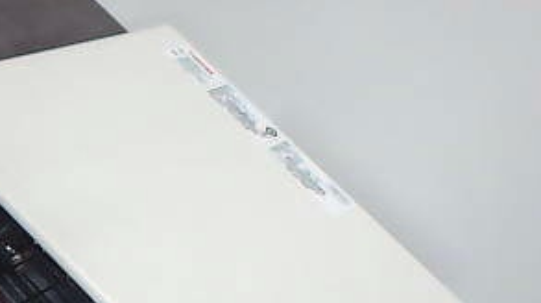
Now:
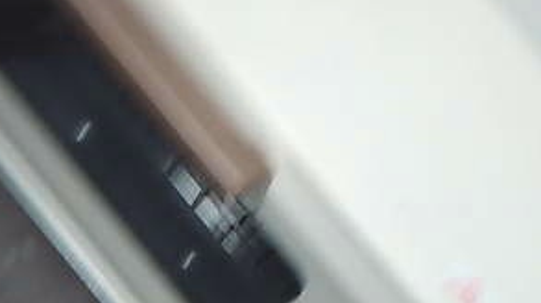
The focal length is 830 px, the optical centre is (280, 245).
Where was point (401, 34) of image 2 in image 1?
[314, 292]
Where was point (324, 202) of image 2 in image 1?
out of view
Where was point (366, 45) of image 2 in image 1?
out of view
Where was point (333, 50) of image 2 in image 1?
out of view
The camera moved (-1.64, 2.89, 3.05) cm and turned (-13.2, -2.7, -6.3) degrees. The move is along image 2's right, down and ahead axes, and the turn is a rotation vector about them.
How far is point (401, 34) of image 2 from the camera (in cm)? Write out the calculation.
Same point in image 1: (314, 292)
Lens distortion: small
With the camera's turn undone = (314, 292) rotated by (13.2, 2.7, 6.3) degrees = (359, 105)
Parallax in y = 105 - 34 = 71 px
Pixels from centre = 105 - 245 = -140 px
Depth = (focal length · move down - pixels from centre · move ahead) / parallax = (830 · 2.89 - (-140) · 3.05) / 71 = (2398.7 - (-427)) / 71 = 2825.7 / 71 = 39.8 cm
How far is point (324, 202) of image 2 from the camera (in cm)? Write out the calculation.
Same point in image 1: out of view, so can't triangulate
Depth by eye ≈ 32.5 cm
